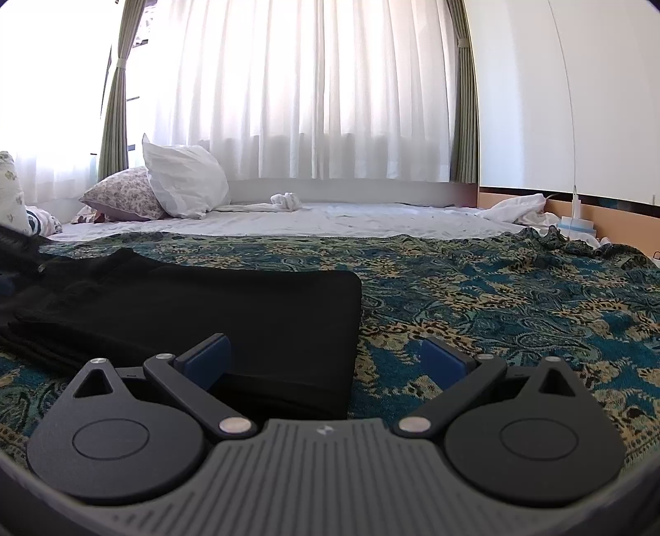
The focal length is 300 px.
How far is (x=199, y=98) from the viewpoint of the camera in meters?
1.59

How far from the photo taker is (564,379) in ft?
0.21

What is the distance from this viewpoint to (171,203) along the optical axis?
1.07 m

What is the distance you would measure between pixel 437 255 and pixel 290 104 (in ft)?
4.91

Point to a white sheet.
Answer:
(330, 223)

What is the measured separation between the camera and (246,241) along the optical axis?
60.3 cm

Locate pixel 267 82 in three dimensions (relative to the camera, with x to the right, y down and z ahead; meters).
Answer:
(-0.360, -1.068, 1.585)

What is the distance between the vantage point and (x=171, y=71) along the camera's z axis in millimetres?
1519

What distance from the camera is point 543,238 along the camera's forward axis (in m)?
0.53

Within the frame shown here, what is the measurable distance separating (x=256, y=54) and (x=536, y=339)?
6.513 feet

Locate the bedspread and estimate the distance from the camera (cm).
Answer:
(516,305), 26.8 cm

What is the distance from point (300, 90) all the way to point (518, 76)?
3.933 ft

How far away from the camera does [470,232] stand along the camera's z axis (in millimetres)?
719

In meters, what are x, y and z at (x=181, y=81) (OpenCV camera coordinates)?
(-0.926, -1.141, 1.542)

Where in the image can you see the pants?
[231, 305]

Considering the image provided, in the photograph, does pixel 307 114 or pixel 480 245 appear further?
pixel 307 114

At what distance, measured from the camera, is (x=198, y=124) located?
1.64 meters

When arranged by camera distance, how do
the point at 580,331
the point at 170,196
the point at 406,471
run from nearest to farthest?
the point at 406,471 → the point at 580,331 → the point at 170,196

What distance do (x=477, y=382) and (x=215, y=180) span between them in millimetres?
1513

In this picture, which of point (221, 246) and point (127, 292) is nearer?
point (127, 292)
